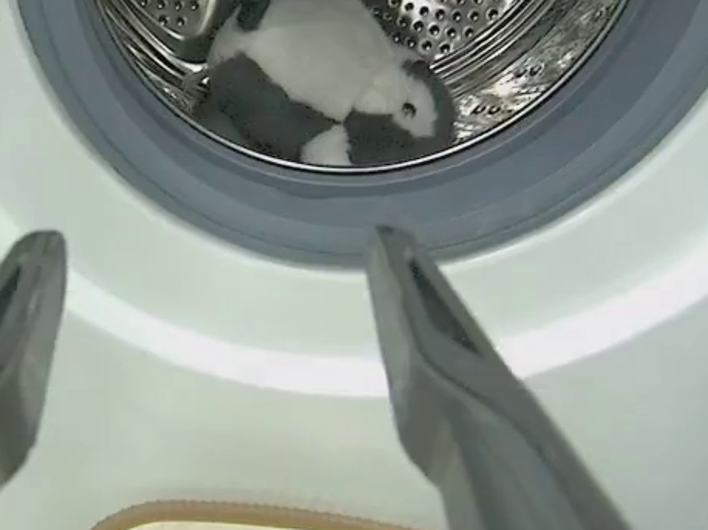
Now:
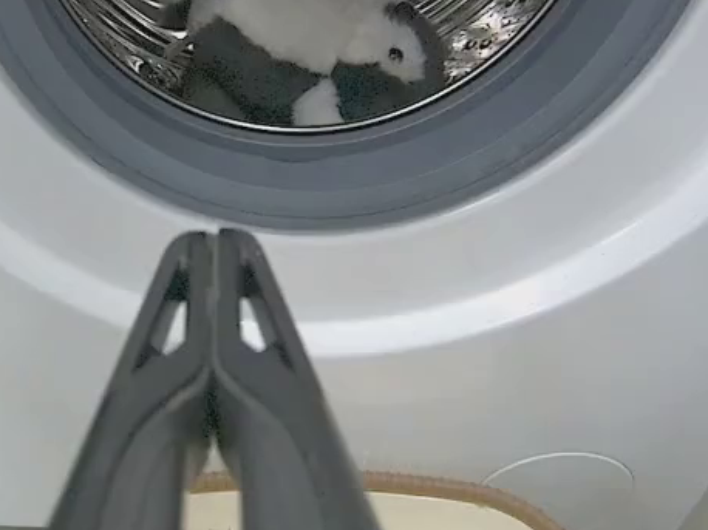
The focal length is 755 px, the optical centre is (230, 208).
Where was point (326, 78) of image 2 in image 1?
[339, 123]
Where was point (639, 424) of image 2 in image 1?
[618, 495]
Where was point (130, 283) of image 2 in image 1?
[135, 299]
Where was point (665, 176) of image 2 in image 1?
[670, 249]
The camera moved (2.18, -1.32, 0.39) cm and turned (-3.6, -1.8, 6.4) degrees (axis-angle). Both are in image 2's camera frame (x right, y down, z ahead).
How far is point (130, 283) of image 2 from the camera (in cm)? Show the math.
Same point in image 1: (135, 299)
Lens distortion: small
With the camera's turn undone = (135, 299) rotated by (3.6, 1.8, -6.4) degrees = (167, 260)
Parallax in x = 167 - 130 = 37 px
Pixels from centre = 167 - 230 = -63 px
Depth = (focal length * move right - pixels from centre * move ahead) / parallax = (755 * 2.18 - (-63) * 0.39) / 37 = (1645.9 - (-24.57)) / 37 = 1670.47 / 37 = 45.1 cm
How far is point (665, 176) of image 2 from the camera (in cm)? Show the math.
Same point in image 1: (670, 249)
Lens distortion: small
With the camera's turn undone = (670, 249) rotated by (3.6, 1.8, -6.4) degrees = (702, 150)
Parallax in x = 702 - 665 = 37 px
Pixels from centre = 702 - 230 = 472 px
Depth = (focal length * move right - pixels from centre * move ahead) / parallax = (755 * 2.18 - 472 * 0.39) / 37 = (1645.9 - 184.08) / 37 = 1461.82 / 37 = 39.5 cm
